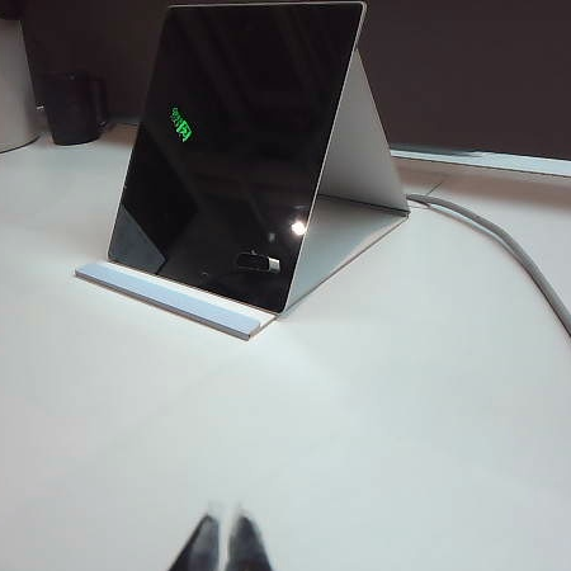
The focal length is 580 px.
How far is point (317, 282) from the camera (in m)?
0.473
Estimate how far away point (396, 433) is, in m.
0.320
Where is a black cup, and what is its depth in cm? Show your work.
Location: (75, 104)
Edge pixels: (73, 73), (78, 144)
Size in the image = √((78 − 73)² + (144 − 73)²) = 71 px
Physical size ≈ 10.4 cm
Distance from the camera = focal length × physical size ÷ size in the image = 580 × 10.4 ÷ 71 = 85.0 cm
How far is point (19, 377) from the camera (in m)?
0.384
